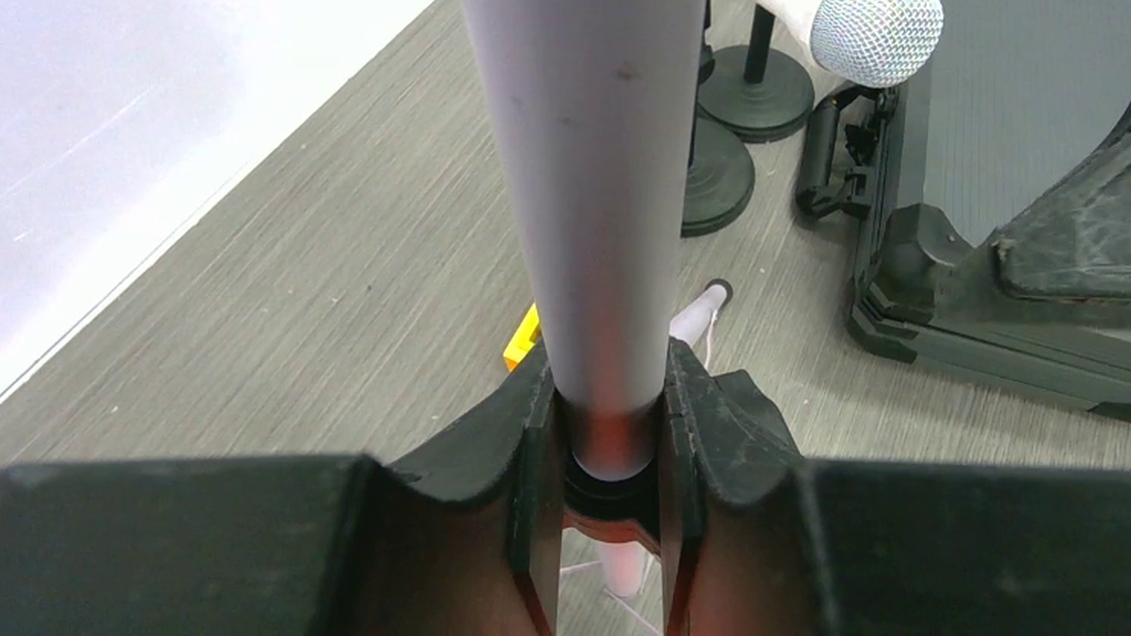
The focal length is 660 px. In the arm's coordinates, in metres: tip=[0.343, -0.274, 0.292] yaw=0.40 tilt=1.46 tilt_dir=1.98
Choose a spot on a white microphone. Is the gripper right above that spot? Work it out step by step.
White microphone: at (857, 6)
Going straight down, the gripper lands at: (636, 570)
Offset right in the image ~ 0.090 m
Offset up in the image ~ 0.150 m
Image right, in the arm's axes = (cos(yaw), sin(yaw)) = (cos(0.40), sin(0.40)) = (0.921, 0.389)
Image up, in the arm's axes = (-sin(yaw), cos(yaw)) = (-0.389, 0.921)
Move = offset right * image right + offset up * image up = 0.090 * (0.921, 0.389) + 0.150 * (-0.389, 0.921) = (0.025, 0.173) m
New position = tip + move = (0.343, -0.274) + (0.025, 0.173) = (0.368, -0.101) m
Length of the move = sqrt(0.025**2 + 0.173**2) = 0.175 m
Lined up (within 0.02 m)? 0.175 >= 0.02, so no
